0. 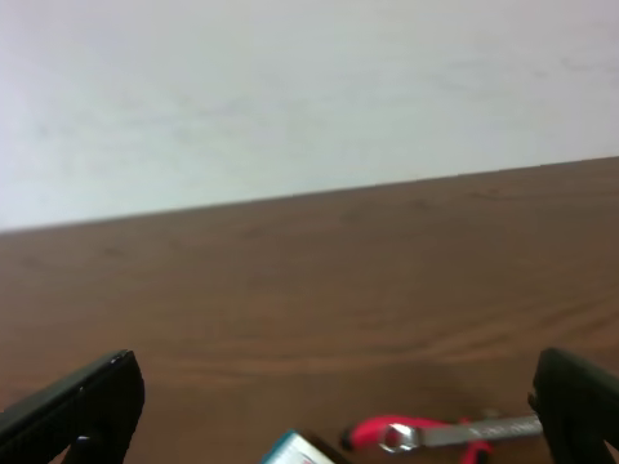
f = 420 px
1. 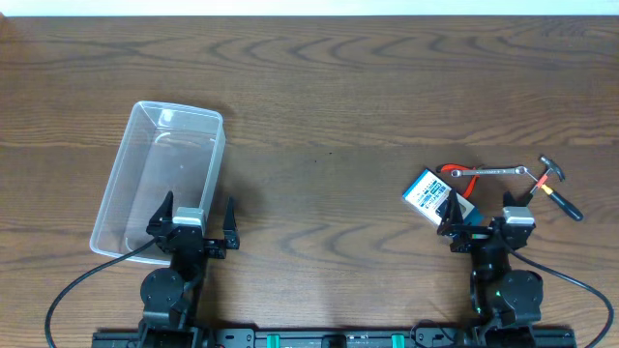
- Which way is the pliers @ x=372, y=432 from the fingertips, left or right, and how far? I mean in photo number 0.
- To be in line with the pliers @ x=372, y=432, the fingertips should slide 2.6 centimeters right.
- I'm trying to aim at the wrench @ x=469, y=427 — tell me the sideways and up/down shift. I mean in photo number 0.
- In the plane at right angles to the fingers, the tool must move to align with the wrench @ x=469, y=427 by 8.5 centimeters right and 14.4 centimeters down.
